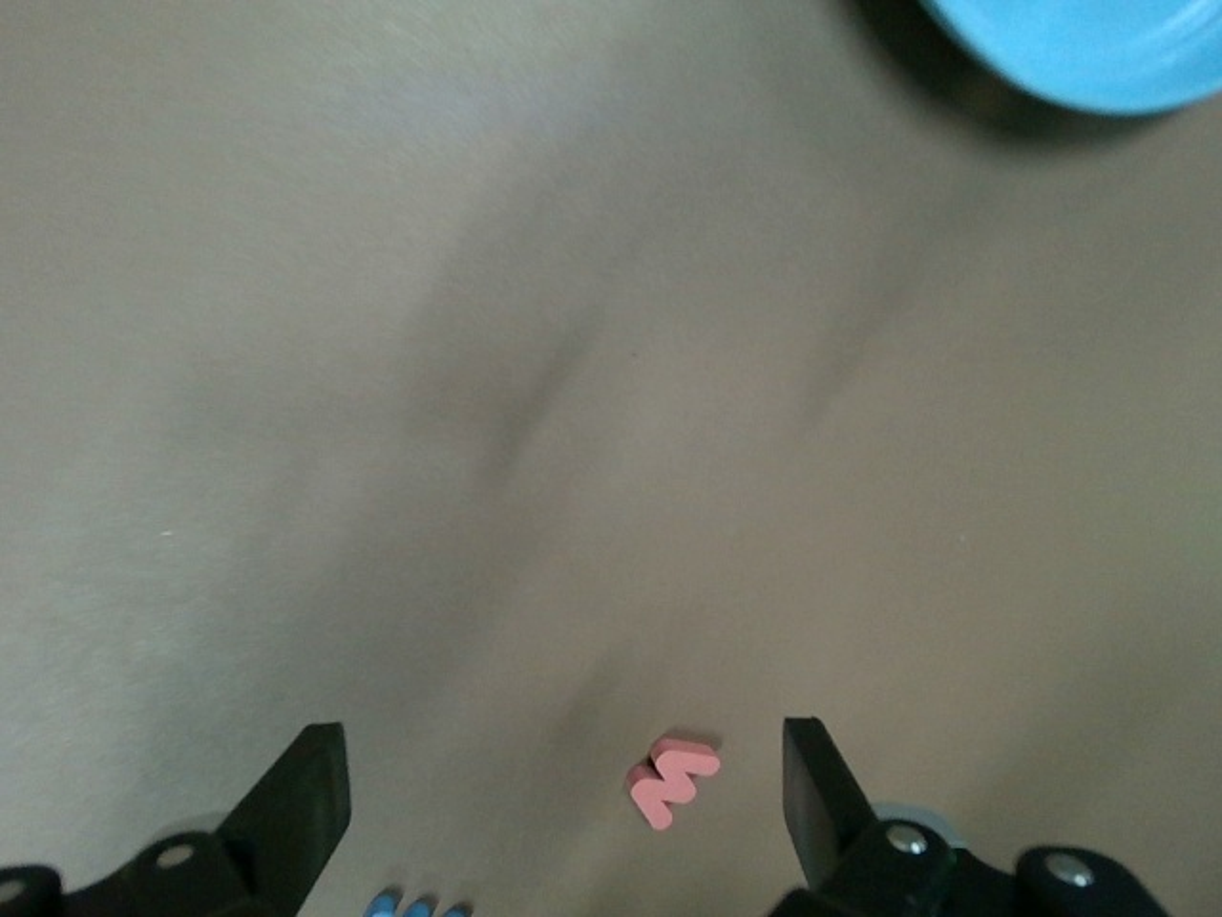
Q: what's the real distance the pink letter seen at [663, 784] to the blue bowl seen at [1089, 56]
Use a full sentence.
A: distance from the pink letter seen at [663, 784] to the blue bowl seen at [1089, 56] is roughly 11.0 inches
